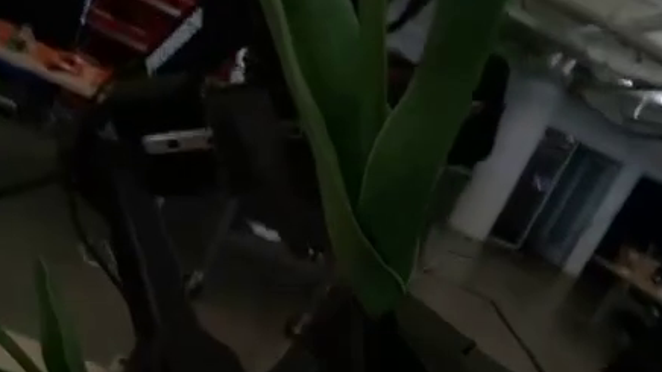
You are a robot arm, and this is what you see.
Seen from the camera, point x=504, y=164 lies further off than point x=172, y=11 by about 1.61 m.
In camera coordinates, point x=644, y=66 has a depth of 4.57 m.
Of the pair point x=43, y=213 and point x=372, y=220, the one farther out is point x=43, y=213.
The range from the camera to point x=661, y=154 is 4.91 m.
